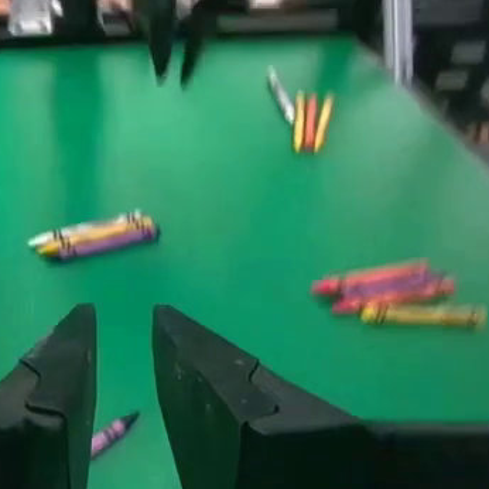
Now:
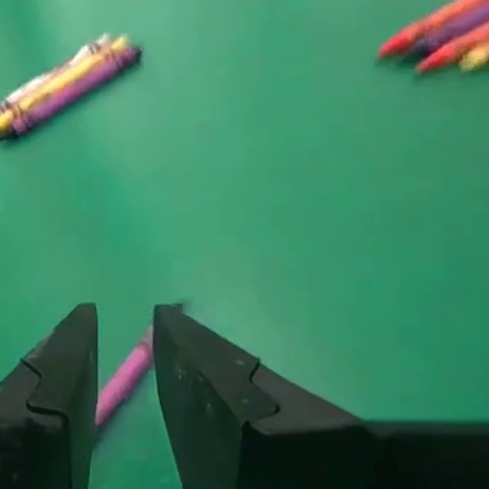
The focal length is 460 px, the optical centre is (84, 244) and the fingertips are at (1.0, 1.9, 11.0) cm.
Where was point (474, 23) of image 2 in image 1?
[373, 291]
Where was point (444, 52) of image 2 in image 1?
[351, 303]
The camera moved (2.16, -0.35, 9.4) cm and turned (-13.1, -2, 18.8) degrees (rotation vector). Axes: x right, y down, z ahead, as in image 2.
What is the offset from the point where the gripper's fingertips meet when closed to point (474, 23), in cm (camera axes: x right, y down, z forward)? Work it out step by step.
Same point in image 1: (373, 291)
Lens distortion: small
With the camera's turn undone = (373, 291) rotated by (13.1, 2, -18.8) degrees = (386, 83)
Disparity in x = 386 − 474 = -88 px
Pixels from centre = 386 − 84 = 302 px
Depth = (focal length × move right − pixels from centre × move ahead) / disparity = (460 × 2.16 − 302 × 9.4) / (-88) = (993.6 − 2838.8) / (-88) = -1845.2 / (-88) = 21.0 cm
Right of the camera ≈ 18.0 cm
Down from the camera ≈ -10.2 cm
Offset = (right, down, depth) − fingertips = (18.0, -10.2, 21.0) − (1.0, 1.9, 11.0) = (17.0, -12.1, 10.0) cm
Would the fingertips close on that exact spot? no
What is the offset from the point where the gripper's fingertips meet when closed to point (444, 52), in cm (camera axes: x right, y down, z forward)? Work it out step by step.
Same point in image 1: (351, 303)
Lens distortion: small
With the camera's turn undone = (351, 303) rotated by (13.1, 2, -18.8) degrees = (366, 104)
Disparity in x = 366 − 444 = -78 px
Pixels from centre = 366 − 84 = 282 px
Depth = (focal length × move right − pixels from centre × move ahead) / disparity = (460 × 2.16 − 282 × 9.4) / (-78) = (993.6 − 2650.8) / (-78) = -1657.2 / (-78) = 21.2 cm
Right of the camera ≈ 16.8 cm
Down from the camera ≈ -9.0 cm
Offset = (right, down, depth) − fingertips = (16.8, -9.0, 21.2) − (1.0, 1.9, 11.0) = (15.8, -10.9, 10.2) cm
Would the fingertips close on that exact spot? no
